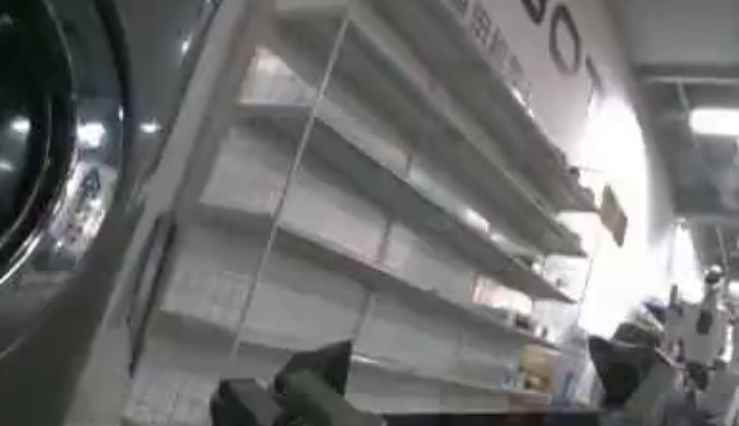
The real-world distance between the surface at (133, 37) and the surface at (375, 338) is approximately 7.0 feet.
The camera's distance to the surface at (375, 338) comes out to 9.0 feet.
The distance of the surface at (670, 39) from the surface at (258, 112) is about 12.4 feet.
